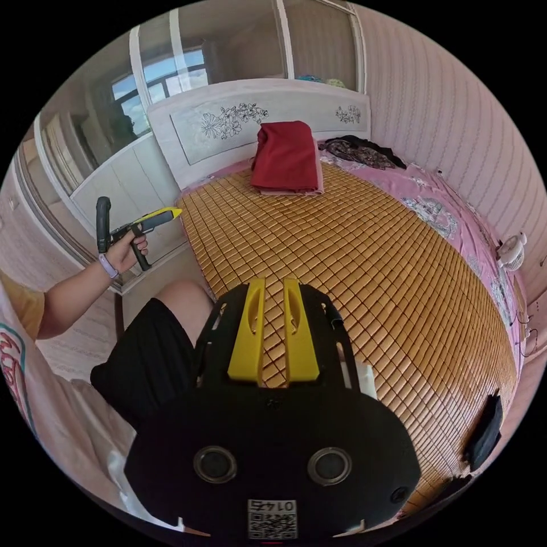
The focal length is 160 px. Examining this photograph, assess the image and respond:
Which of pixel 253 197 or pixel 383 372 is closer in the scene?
pixel 383 372

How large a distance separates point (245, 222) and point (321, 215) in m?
0.255

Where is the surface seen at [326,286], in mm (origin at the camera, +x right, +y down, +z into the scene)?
(121, 18, 365)

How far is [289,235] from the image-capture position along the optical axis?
1.493 ft

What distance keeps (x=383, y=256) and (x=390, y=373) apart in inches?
12.26

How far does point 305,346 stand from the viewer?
0.069 m

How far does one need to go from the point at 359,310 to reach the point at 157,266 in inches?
57.13

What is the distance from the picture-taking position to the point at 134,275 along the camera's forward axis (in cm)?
103.6

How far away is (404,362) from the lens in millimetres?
256

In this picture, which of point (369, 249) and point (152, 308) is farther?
point (369, 249)

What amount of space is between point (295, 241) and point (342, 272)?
154 mm

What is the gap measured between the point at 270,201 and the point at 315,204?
0.545ft

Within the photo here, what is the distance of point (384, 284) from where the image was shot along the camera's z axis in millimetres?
354

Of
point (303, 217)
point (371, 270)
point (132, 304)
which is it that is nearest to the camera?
point (371, 270)

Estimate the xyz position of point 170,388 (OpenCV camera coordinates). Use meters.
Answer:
(-0.177, 0.185, 0.198)

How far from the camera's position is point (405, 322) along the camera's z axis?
0.301 metres

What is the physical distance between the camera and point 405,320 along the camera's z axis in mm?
303

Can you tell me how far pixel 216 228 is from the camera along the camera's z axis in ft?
1.659

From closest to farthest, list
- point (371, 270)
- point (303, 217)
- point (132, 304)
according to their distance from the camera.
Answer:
point (371, 270) < point (303, 217) < point (132, 304)

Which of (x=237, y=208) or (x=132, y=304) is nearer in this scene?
(x=237, y=208)

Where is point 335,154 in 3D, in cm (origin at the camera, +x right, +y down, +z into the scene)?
(39.4, -80.8, 80.4)

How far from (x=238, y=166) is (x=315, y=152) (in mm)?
474

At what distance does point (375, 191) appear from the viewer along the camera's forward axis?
1.890 feet
